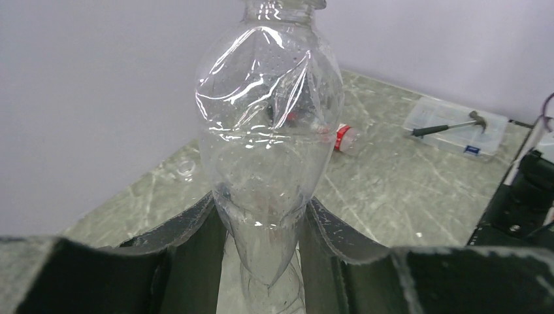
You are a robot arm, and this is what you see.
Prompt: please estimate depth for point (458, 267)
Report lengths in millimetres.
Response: 32

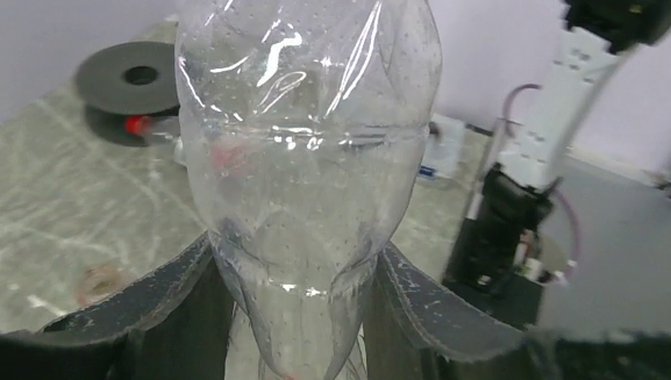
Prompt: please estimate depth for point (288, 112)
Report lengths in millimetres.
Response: 89

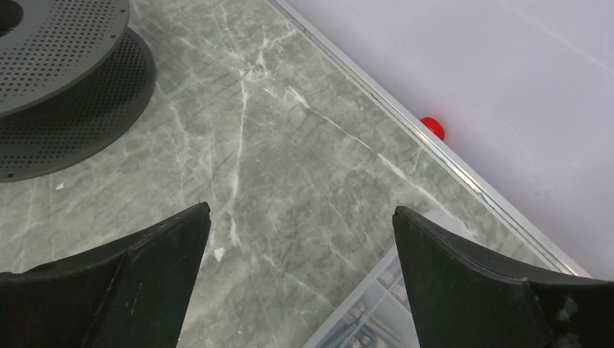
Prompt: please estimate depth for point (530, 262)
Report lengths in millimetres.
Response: 245

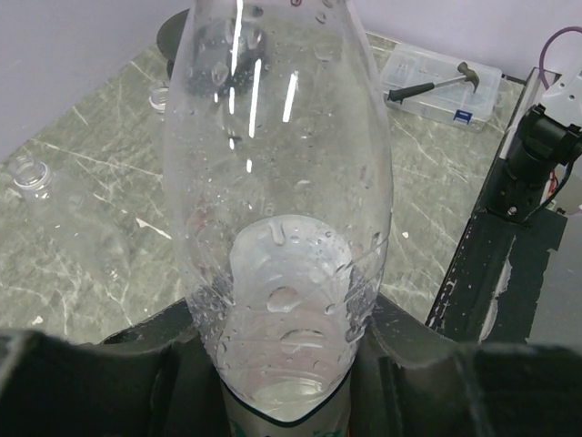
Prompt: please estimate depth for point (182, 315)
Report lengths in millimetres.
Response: 93

